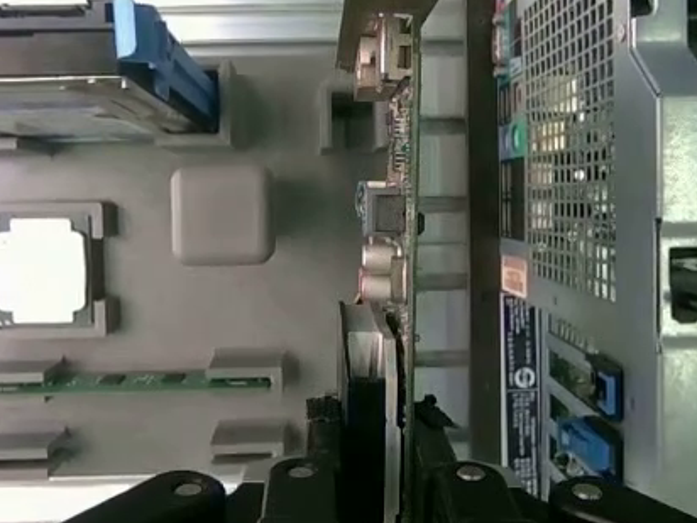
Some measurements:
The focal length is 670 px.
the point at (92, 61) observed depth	17.5 centimetres
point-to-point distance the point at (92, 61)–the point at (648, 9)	15.6 centimetres
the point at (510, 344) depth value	33.1 centimetres
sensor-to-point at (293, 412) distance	34.0 centimetres
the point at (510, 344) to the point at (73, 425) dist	22.1 centimetres
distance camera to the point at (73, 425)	33.6 centimetres
